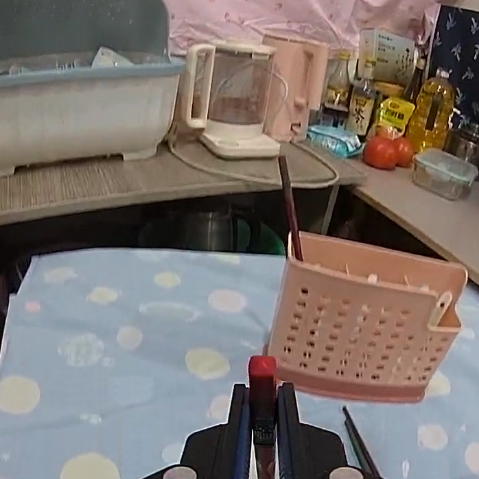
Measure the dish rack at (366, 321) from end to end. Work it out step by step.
True span ≈ 15.9 cm
Endpoints: (351, 399), (382, 249)
Span in the image = √((382 - 351)² + (399 - 249)²) = 153 px
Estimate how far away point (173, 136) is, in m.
0.804
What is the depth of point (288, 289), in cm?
37.1
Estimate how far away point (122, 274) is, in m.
0.539
